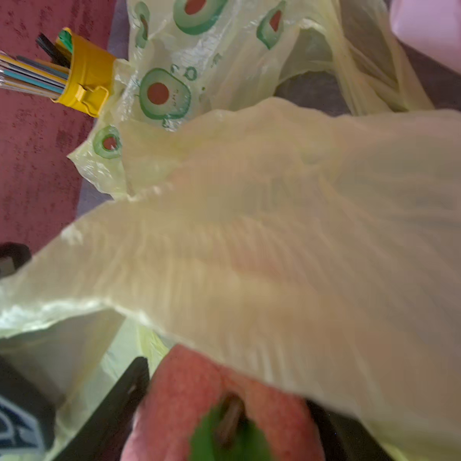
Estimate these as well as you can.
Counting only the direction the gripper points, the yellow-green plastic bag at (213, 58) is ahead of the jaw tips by 271mm.
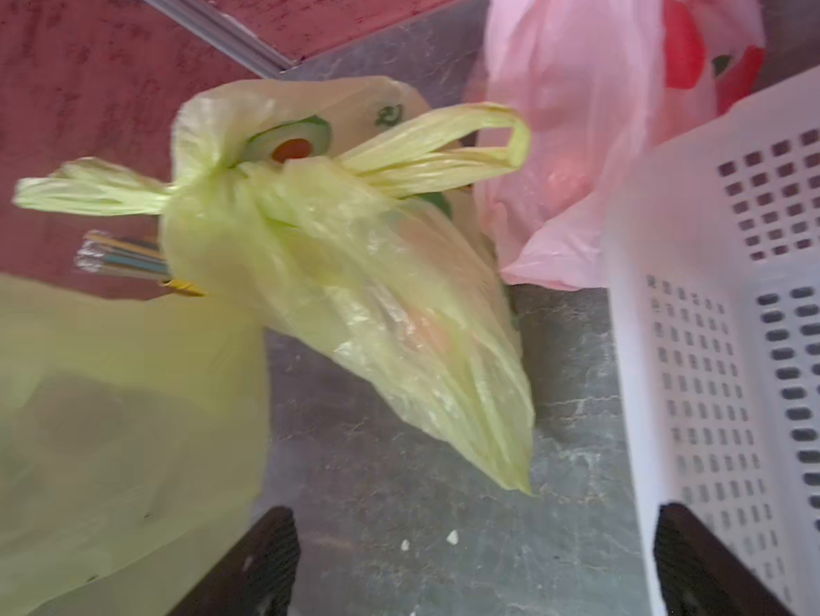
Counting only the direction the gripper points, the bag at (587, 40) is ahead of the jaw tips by 177mm.
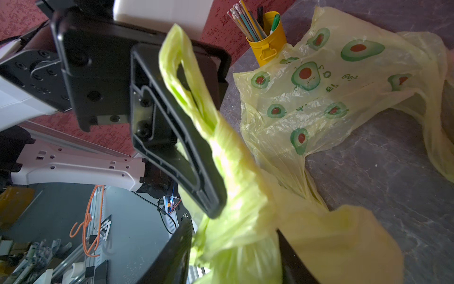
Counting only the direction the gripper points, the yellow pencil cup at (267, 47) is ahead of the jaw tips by 392mm.
